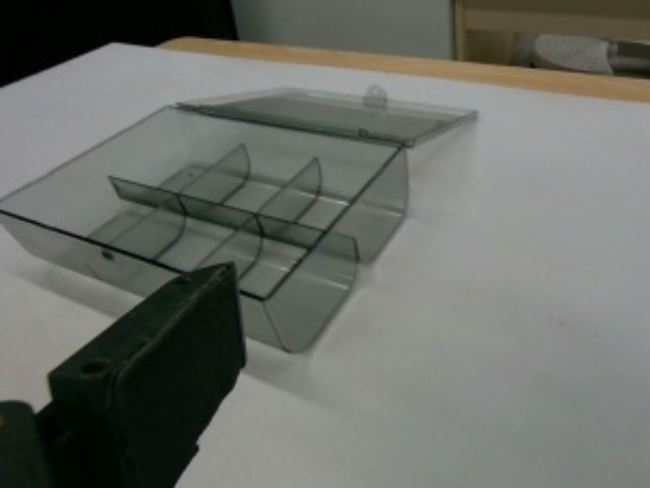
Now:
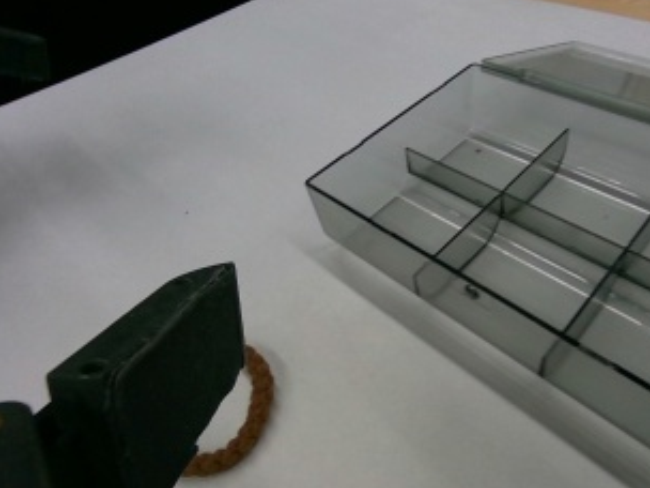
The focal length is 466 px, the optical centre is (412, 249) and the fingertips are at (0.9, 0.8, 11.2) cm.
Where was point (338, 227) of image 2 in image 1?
[45, 247]
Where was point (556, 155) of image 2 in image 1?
[241, 166]
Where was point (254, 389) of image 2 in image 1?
out of view
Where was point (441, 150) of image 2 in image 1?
[155, 178]
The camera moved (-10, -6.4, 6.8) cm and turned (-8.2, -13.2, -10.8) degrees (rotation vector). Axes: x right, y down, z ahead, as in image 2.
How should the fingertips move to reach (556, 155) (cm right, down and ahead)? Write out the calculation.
In image 1: (241, 166)
Lens distortion: small
Corrected for the turn = (241, 166) rotated by (8.2, 13.2, 10.8) degrees = (375, 81)
Disparity in x = 375 - 556 = -181 px
Pixels from centre = 375 - 412 = -37 px
Depth = (focal length · move right - pixels from centre · move ahead) / disparity = (466 · (-10) - (-37) · 6.8) / (-181) = (-4660 - (-251.6)) / (-181) = -4408.4 / (-181) = 24.4 cm
Right of the camera = (x - centre x) · depth / focal length = (556 - 412) · 24.4 / 466 = 7.5 cm
Down from the camera = (y - centre y) · depth / focal length = (155 - 249) · 24.4 / 466 = -4.9 cm
Offset = (right, down, depth) - fingertips = (7.5, -4.9, 24.4) - (0.9, 0.8, 11.2) = (6.6, -5.7, 13.2) cm
Between the fingers? no
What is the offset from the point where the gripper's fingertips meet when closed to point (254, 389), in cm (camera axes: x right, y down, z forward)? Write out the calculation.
In image 1: out of view, so can't triangulate
Depth by eye ≈ 18.5 cm
Right of the camera = (x - centre x) · depth / focal length = (254 - 412) · 18.5 / 466 = -6.3 cm
Down from the camera = (y - centre y) · depth / focal length = (389 - 249) · 18.5 / 466 = 5.6 cm
Offset = (right, down, depth) - fingertips = (-6.3, 5.6, 18.5) - (0.9, 0.8, 11.2) = (-7.2, 4.8, 7.3) cm
Between the fingers? no
